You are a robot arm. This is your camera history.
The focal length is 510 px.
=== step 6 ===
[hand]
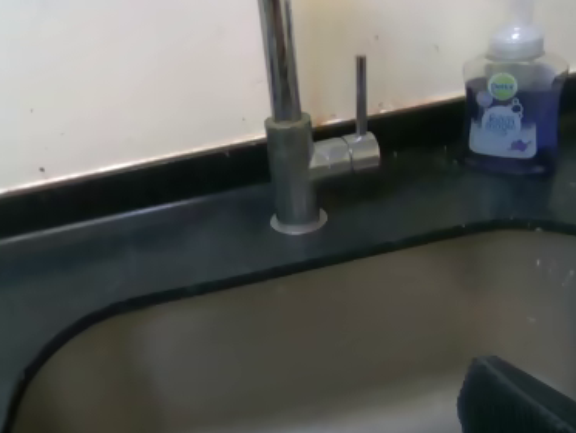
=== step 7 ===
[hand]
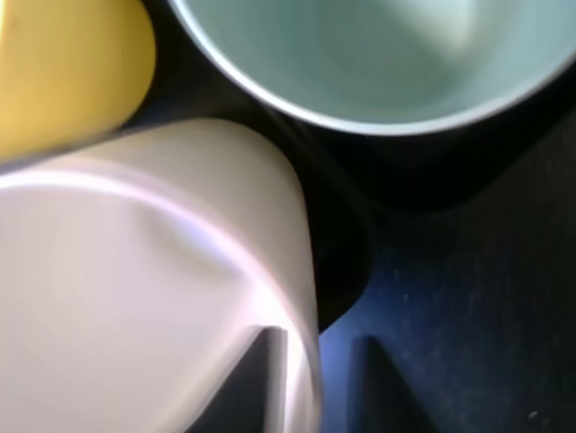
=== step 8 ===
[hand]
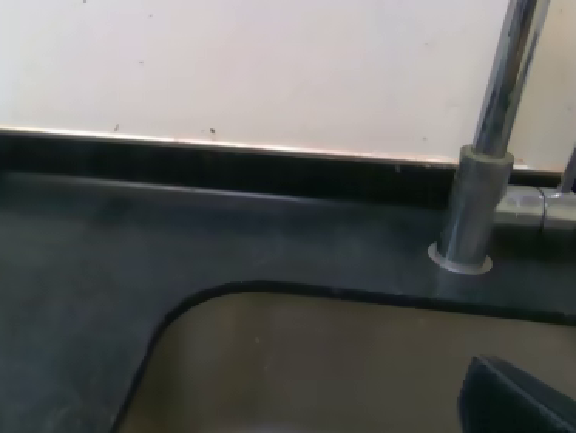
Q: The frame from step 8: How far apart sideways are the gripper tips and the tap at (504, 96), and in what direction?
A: About 195mm to the right, I think.
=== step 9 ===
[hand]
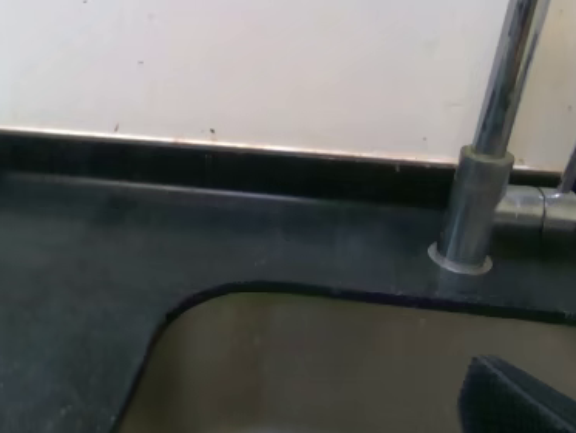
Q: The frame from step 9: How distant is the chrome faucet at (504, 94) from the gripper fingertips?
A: About 334mm from the chrome faucet at (504, 94).
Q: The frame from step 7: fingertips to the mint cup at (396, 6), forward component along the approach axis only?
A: Estimated 98mm.
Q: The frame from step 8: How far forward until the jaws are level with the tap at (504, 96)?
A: The tap at (504, 96) is 269mm ahead.
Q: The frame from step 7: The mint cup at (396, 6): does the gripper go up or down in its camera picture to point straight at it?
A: Move the hand up.
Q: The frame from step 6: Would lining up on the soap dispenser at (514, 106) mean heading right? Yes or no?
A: yes
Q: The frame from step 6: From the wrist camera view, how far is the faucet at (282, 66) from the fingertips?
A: approx 308mm
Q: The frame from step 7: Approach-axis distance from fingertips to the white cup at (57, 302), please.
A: 12mm forward.
